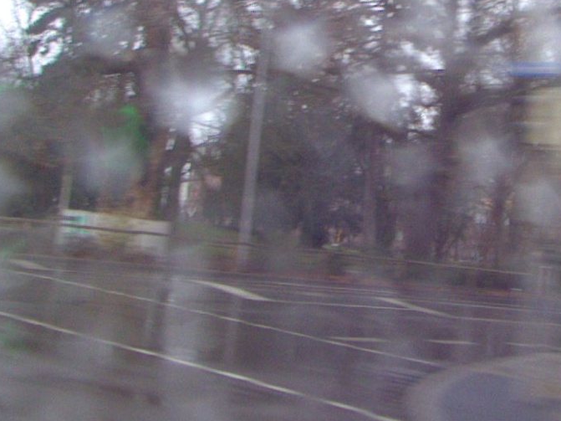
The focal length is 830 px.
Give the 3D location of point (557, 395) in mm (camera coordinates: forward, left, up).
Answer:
(8994, -3153, -2027)

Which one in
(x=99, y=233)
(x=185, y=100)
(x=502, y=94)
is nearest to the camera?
(x=99, y=233)

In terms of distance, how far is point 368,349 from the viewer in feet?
39.0

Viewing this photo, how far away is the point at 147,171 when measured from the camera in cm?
3403

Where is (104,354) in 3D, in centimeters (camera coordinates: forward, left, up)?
(894, 181, -145)

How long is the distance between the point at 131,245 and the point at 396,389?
18.2m

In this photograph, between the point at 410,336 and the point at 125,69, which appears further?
the point at 125,69

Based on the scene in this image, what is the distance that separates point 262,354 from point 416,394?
224 cm

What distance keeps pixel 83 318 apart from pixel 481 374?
5.38 meters

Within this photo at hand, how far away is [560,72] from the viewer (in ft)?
27.7

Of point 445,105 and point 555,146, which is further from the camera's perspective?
point 445,105

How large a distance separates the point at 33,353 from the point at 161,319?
4.01 m

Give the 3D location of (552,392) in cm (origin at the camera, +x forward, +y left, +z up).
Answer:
(920, -317, -203)

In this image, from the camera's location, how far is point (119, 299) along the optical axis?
23796 millimetres

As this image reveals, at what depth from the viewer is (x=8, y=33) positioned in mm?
33401

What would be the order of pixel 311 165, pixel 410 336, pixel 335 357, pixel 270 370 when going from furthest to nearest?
pixel 311 165 → pixel 410 336 → pixel 335 357 → pixel 270 370

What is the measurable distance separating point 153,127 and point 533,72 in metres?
26.4

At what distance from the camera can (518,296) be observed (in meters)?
29.1

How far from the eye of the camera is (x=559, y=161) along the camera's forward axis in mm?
8306

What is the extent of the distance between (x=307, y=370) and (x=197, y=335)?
2.26 m

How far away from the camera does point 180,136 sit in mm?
37925

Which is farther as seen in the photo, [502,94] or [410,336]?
[410,336]

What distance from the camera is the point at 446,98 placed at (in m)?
31.5
